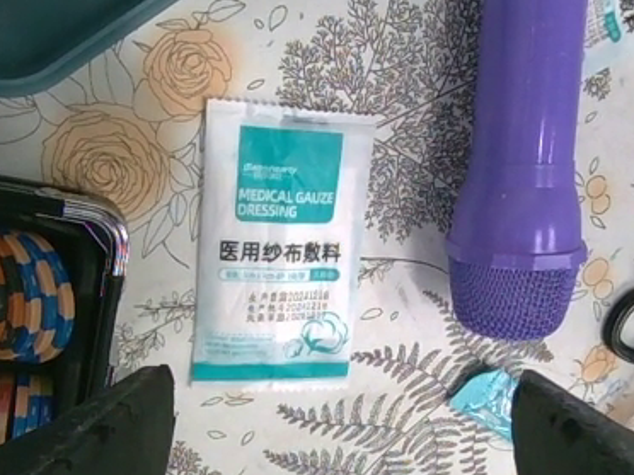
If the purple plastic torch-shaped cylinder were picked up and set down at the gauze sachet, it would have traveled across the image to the left.
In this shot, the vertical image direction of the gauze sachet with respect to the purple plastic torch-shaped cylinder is up.
